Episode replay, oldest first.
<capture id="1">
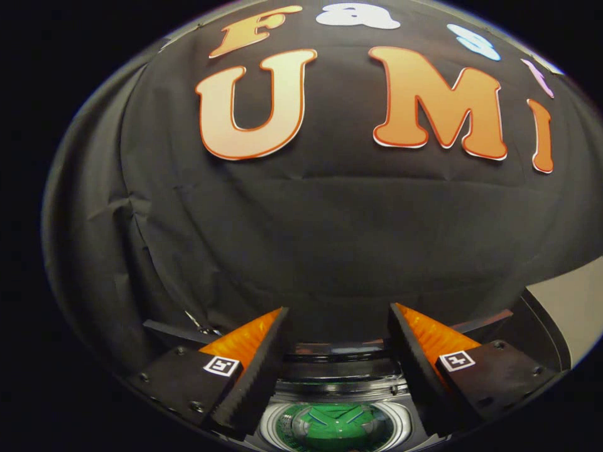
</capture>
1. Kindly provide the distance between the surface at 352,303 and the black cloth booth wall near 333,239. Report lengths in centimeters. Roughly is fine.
My estimate is 24 centimetres.
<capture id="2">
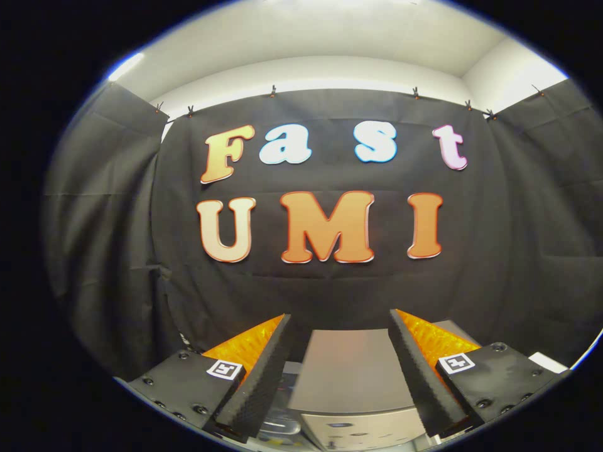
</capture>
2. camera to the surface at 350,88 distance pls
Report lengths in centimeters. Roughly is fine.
The camera is 70 centimetres from the surface at 350,88.
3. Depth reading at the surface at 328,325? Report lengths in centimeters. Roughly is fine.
About 74 centimetres.
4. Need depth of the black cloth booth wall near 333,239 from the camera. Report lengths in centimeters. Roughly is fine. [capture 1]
Approximately 45 centimetres.
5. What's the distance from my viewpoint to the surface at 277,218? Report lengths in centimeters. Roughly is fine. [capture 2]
Estimated at 77 centimetres.
